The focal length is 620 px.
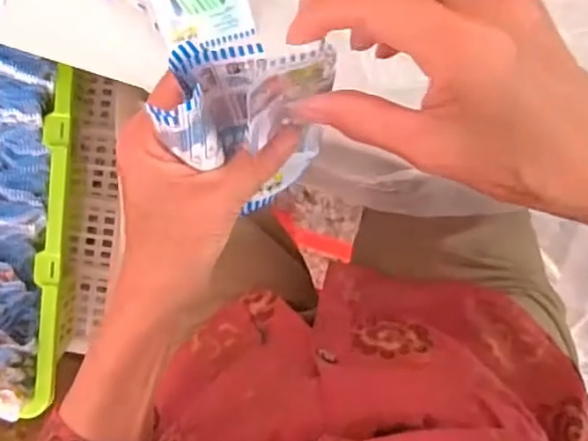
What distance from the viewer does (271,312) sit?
1.786 ft

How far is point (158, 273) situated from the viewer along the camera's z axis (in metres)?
0.298

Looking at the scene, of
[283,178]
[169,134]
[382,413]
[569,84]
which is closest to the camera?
[569,84]

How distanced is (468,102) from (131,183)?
0.519 ft

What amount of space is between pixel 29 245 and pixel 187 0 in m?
0.383

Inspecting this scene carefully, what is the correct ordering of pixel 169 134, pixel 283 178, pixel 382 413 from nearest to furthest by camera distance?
pixel 169 134
pixel 283 178
pixel 382 413

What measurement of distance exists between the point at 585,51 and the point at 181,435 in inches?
15.62

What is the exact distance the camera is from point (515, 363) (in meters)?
0.505

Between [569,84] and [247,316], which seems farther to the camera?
[247,316]

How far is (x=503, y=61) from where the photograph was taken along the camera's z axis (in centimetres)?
21.2

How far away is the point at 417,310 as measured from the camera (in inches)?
21.15

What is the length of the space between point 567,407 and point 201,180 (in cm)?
33.8

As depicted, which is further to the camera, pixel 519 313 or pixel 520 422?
pixel 519 313

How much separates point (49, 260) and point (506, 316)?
1.495 ft

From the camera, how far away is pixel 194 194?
294 mm

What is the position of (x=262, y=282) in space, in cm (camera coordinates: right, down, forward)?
(-3.0, 5.6, 57.1)

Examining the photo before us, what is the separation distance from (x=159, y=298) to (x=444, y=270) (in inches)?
12.63

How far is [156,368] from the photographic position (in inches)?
13.06

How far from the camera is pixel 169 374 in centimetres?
54.1

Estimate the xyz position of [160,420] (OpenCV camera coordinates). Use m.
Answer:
(-0.115, 0.170, 0.532)

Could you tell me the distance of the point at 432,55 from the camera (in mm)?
214

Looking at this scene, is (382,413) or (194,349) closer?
(382,413)

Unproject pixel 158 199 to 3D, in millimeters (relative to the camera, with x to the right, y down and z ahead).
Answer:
(-66, -10, 293)
